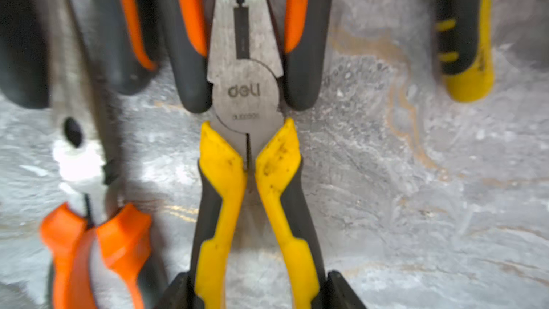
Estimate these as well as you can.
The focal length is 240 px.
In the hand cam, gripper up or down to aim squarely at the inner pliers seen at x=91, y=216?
Up
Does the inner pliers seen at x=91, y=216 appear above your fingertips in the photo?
Yes
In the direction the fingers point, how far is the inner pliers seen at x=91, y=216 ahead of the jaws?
~0.6 inches
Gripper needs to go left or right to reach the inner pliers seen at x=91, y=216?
Left
